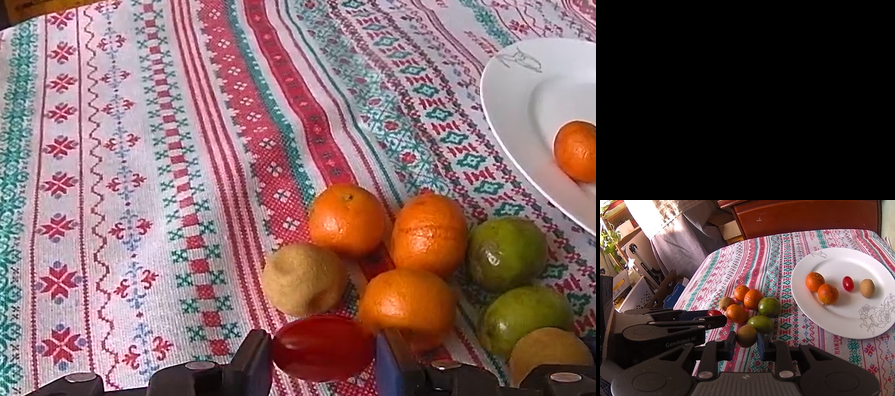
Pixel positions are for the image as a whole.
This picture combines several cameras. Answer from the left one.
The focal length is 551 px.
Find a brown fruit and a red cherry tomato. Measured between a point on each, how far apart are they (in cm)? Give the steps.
Brown fruit: pixel (302, 280), depth: about 18.2 cm
Red cherry tomato: pixel (319, 348), depth: about 15.0 cm
Gap in the image plane: about 1.6 cm
Depth gap = 18.2 - 15.0 = 3.2 cm
Total distance = sqrt(gap in the image plane^2 + depth gap^2) = sqrt(1.6^2 + 3.2^2) = 3.6 cm
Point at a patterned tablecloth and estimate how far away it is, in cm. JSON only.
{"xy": [92, 173], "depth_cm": 23.5}
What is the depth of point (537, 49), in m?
0.324
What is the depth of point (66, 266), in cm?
19.7
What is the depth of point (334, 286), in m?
0.186
